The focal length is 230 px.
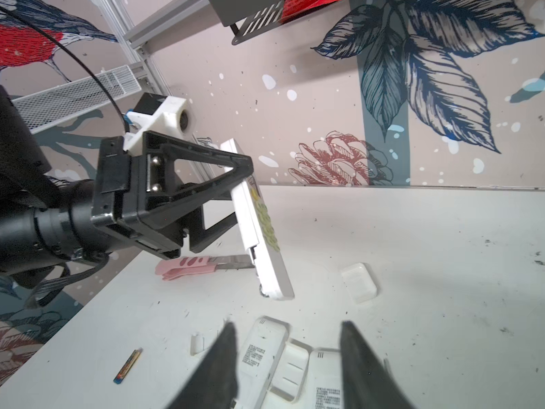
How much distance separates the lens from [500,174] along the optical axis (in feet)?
1.264

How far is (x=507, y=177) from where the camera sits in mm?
382

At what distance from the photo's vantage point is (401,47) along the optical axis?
36.6 centimetres

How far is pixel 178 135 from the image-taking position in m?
0.238

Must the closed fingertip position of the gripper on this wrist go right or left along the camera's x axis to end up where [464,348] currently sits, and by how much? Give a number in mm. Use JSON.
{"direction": "right", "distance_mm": 205}

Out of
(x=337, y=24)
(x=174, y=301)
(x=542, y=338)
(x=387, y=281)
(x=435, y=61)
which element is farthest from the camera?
(x=174, y=301)

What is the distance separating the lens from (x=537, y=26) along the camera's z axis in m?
0.277

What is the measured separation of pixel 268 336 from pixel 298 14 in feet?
1.280

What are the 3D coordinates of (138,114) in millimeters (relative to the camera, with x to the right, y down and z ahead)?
(-125, -79, 225)

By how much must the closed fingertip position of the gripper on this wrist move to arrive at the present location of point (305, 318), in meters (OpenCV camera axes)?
(0.042, 0.105, 0.237)

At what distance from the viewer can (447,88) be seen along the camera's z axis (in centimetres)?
36.4

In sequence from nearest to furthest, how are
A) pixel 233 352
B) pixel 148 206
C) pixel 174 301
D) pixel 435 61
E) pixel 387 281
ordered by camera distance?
pixel 233 352
pixel 148 206
pixel 387 281
pixel 435 61
pixel 174 301

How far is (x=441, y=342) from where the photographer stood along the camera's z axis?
251 mm

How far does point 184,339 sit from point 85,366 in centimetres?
18.5

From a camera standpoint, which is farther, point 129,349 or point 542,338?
point 129,349

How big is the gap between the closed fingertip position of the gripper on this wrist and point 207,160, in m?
0.132

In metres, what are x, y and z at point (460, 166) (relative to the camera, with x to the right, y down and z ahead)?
(0.363, -0.068, 0.414)

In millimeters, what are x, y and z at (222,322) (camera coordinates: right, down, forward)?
(-78, 176, 378)

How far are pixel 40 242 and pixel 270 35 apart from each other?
18.91 inches

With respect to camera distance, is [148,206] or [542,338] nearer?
[148,206]

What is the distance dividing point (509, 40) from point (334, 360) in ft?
1.543

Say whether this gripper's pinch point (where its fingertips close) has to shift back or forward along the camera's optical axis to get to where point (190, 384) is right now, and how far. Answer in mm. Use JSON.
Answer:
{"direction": "back", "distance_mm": 29}

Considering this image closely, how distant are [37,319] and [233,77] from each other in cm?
66.1

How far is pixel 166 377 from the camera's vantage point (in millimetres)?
345

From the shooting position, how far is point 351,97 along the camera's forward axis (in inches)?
17.86

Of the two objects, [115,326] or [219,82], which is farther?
[219,82]

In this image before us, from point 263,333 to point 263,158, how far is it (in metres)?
0.455
